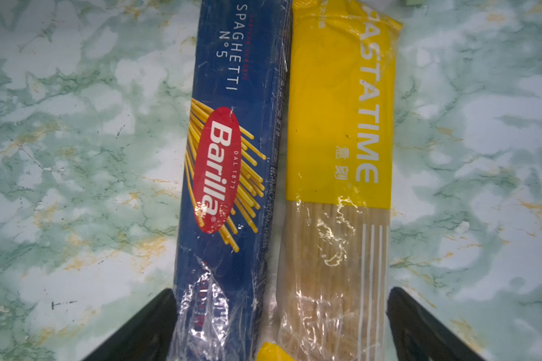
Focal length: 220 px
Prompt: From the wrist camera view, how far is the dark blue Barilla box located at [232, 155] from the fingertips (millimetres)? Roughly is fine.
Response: approx. 93 mm

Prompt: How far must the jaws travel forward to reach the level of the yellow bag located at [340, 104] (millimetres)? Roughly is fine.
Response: approx. 97 mm

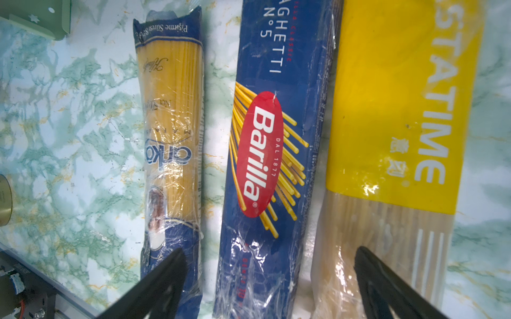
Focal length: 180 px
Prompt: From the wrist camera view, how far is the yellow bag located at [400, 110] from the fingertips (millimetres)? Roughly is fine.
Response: approx. 110 mm

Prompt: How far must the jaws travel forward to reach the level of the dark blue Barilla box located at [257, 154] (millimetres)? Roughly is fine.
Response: approx. 51 mm

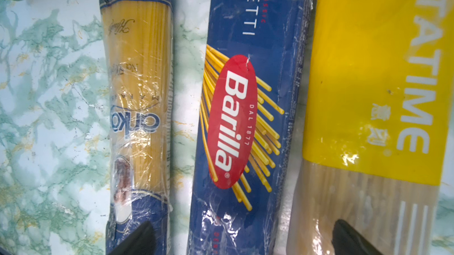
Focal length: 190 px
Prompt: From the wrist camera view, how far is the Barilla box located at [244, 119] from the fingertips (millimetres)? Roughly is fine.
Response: approx. 60 mm

